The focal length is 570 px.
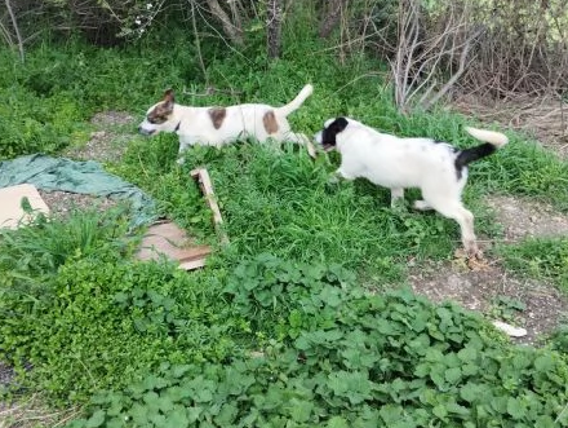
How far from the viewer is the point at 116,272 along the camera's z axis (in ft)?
11.4

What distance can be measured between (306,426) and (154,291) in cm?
129

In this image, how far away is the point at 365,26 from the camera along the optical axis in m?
6.41

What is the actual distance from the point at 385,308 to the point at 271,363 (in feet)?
2.57

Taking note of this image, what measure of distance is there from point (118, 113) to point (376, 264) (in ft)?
11.0

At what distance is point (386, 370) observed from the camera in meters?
3.06

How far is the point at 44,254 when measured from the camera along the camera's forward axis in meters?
3.67

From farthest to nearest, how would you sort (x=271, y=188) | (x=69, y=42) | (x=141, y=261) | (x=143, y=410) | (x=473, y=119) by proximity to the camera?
(x=69, y=42)
(x=473, y=119)
(x=271, y=188)
(x=141, y=261)
(x=143, y=410)

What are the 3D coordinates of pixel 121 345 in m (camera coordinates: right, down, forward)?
(-0.92, 0.75, 3.22)

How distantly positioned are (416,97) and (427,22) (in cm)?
98

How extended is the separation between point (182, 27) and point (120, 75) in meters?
1.19

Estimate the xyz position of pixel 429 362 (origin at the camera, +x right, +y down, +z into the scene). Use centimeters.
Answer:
(78, 80, 306)

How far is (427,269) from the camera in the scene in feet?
13.4

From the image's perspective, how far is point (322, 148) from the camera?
185 inches

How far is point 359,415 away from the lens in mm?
2769

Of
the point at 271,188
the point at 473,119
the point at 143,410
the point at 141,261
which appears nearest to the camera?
the point at 143,410

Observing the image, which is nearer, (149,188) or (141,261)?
(141,261)

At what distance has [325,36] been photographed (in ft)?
21.2

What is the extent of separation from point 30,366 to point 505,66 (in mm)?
5543

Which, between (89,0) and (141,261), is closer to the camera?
(141,261)

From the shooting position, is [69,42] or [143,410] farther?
[69,42]

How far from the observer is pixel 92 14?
680cm

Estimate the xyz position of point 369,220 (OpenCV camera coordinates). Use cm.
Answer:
(65, 5, 433)
